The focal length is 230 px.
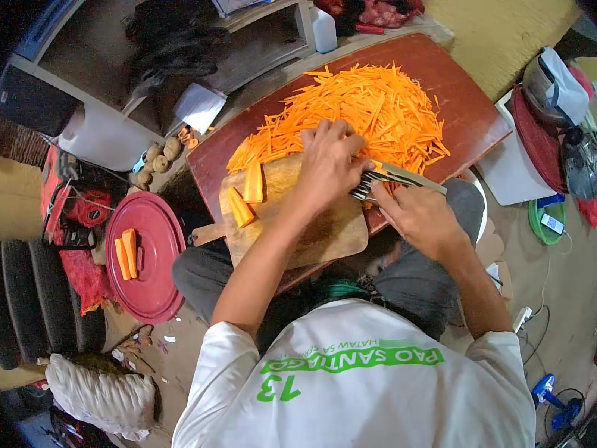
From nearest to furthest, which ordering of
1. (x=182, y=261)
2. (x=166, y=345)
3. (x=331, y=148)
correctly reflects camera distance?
(x=331, y=148), (x=182, y=261), (x=166, y=345)

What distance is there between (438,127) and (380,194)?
1.013ft

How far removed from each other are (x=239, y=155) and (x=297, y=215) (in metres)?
0.29

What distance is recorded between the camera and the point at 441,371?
19.2cm

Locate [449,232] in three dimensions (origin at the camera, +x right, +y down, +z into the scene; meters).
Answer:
(0.215, 0.011, 0.274)

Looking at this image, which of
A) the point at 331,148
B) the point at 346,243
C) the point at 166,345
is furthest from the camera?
the point at 166,345

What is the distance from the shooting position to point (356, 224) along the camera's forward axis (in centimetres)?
44.0

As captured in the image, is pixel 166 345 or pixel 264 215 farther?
pixel 166 345

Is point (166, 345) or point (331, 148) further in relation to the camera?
point (166, 345)

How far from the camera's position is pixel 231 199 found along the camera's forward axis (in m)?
0.48

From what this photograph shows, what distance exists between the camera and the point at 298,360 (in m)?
0.27

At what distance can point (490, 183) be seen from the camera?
743 mm

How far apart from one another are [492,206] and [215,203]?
43.42 inches

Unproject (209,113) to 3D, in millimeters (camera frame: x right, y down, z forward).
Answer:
(-282, -347, 621)

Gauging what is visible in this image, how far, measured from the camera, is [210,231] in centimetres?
50.3

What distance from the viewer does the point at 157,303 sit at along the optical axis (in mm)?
620

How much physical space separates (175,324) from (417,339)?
1.15m

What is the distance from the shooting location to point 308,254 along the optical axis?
1.483 ft

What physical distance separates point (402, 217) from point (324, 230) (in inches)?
7.24

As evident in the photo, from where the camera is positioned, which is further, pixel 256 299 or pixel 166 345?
pixel 166 345

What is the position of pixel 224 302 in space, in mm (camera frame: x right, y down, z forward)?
(-115, 118, 320)

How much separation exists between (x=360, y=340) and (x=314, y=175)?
0.24 meters

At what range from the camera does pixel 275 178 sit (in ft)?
1.55
